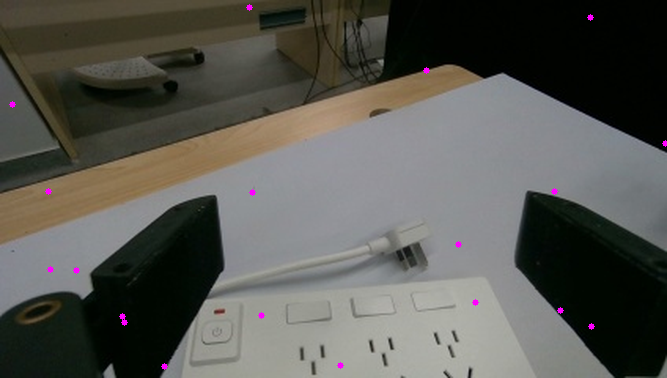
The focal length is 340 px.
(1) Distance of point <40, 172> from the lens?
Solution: 1.21 metres or so.
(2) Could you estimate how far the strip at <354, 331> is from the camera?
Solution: That's 0.22 metres.
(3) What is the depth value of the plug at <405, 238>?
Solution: About 0.27 metres from the camera.
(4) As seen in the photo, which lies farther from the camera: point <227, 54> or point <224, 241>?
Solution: Point <227, 54>, I'd say.
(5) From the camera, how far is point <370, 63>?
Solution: It's about 2.00 metres away.
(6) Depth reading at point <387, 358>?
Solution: Somewhere near 0.21 metres.
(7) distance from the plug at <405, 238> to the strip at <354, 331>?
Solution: Somewhere around 0.08 metres.
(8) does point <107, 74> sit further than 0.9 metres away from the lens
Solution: Yes.
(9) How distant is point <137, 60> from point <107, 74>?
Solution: Estimated: 0.16 metres.
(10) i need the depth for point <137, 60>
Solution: The depth is 1.62 metres.
